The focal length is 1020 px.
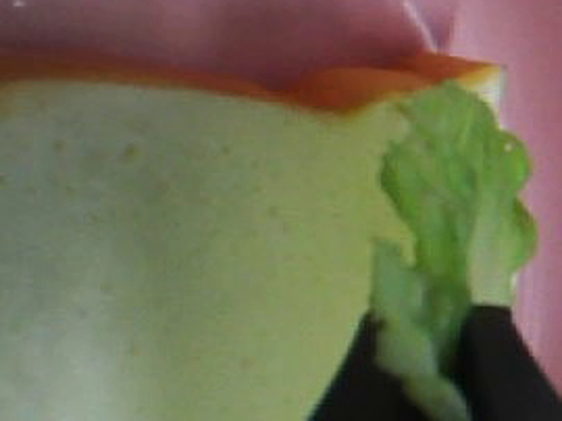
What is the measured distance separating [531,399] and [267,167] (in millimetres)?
53

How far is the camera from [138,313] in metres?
0.129

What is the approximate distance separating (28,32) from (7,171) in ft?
0.093

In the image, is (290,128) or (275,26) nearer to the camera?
(290,128)

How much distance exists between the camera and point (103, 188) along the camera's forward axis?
121 mm

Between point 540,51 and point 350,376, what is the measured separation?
3.74 inches

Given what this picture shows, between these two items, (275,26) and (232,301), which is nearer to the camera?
(232,301)

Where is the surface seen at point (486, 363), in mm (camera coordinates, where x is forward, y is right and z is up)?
(101, 20, -15)

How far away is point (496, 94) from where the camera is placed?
0.555ft

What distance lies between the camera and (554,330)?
0.690ft

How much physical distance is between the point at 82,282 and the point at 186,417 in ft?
0.084

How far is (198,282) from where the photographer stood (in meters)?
0.133

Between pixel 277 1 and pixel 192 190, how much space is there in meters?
0.043

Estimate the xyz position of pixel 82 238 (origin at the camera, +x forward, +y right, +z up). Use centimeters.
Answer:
(12.1, -2.2, -0.3)

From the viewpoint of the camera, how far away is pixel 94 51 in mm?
142

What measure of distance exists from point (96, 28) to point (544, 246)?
0.340ft

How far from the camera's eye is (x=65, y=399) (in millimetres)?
126

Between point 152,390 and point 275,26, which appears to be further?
point 275,26

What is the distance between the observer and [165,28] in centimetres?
14.8

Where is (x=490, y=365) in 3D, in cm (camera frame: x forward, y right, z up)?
(10.0, 2.0, -1.5)

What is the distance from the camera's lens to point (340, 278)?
149mm
